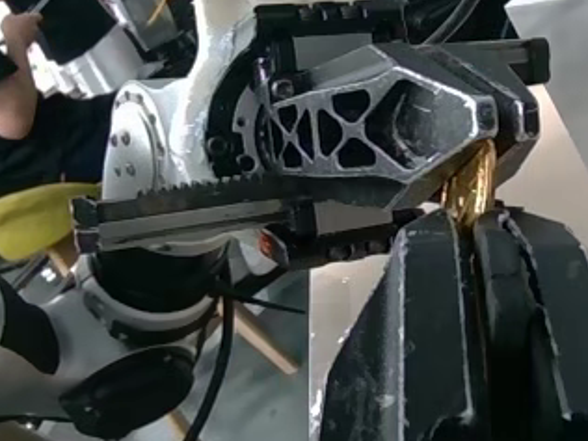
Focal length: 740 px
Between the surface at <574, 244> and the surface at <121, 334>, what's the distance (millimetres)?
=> 299 mm
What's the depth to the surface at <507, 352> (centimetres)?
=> 6.8 cm
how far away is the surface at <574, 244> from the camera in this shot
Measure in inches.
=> 3.0 in
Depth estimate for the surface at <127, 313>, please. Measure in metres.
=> 0.345 m
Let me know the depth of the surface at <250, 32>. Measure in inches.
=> 6.9 in
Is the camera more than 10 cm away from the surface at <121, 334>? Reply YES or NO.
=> YES
